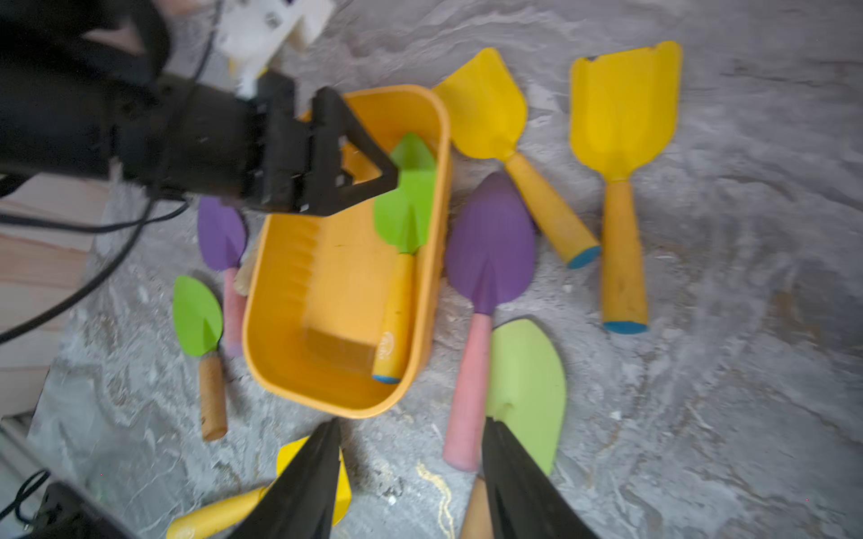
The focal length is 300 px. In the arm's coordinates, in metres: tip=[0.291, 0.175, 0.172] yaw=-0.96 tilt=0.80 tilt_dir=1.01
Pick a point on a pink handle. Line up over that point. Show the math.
Pink handle: at (472, 384)
Going straight down, the gripper lands at: (487, 389)
Error right in the picture ~ -0.010 m
Error up in the picture ~ 0.002 m
Picture right, in the arm's axes = (cos(yaw), sin(yaw)) = (cos(-0.96), sin(-0.96)) = (0.574, -0.819)
Picture up, in the arm's axes = (-sin(yaw), cos(yaw)) = (0.819, 0.574)
Move = error right * picture right + error up * picture up = -0.010 * (0.574, -0.819) + 0.002 * (0.819, 0.574) = (-0.004, 0.009) m
New position = tip + move = (0.291, 0.175) + (-0.004, 0.009) = (0.287, 0.184) m
Length of the move = sqrt((-0.004)**2 + 0.009**2) = 0.010 m
Lined up to begin with (within 0.02 m)? 0.010 < 0.02, so yes
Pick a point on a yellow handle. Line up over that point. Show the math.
Yellow handle: at (573, 240)
Going straight down, the gripper lands at: (487, 389)
Error right in the picture ~ 0.067 m
Error up in the picture ~ 0.097 m
Picture right, in the arm's axes = (cos(yaw), sin(yaw)) = (cos(-0.96), sin(-0.96)) = (0.574, -0.819)
Picture up, in the arm's axes = (-sin(yaw), cos(yaw)) = (0.819, 0.574)
Move = error right * picture right + error up * picture up = 0.067 * (0.574, -0.819) + 0.097 * (0.819, 0.574) = (0.118, 0.001) m
New position = tip + move = (0.291, 0.175) + (0.118, 0.001) = (0.409, 0.176) m
Length of the move = sqrt(0.118**2 + 0.001**2) = 0.118 m
Lined up to begin with (within 0.02 m)? 0.118 >= 0.02, so no
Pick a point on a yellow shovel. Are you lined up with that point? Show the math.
Yellow shovel: at (625, 85)
Going straight down, the gripper lands at: (487, 389)
Error right in the picture ~ 0.118 m
Error up in the picture ~ 0.215 m
Picture right, in the arm's axes = (cos(yaw), sin(yaw)) = (cos(-0.96), sin(-0.96)) = (0.574, -0.819)
Picture up, in the arm's axes = (-sin(yaw), cos(yaw)) = (0.819, 0.574)
Move = error right * picture right + error up * picture up = 0.118 * (0.574, -0.819) + 0.215 * (0.819, 0.574) = (0.244, 0.027) m
New position = tip + move = (0.291, 0.175) + (0.244, 0.027) = (0.535, 0.202) m
Length of the move = sqrt(0.244**2 + 0.027**2) = 0.245 m
Lined up (within 0.02 m)? 0.245 >= 0.02, so no
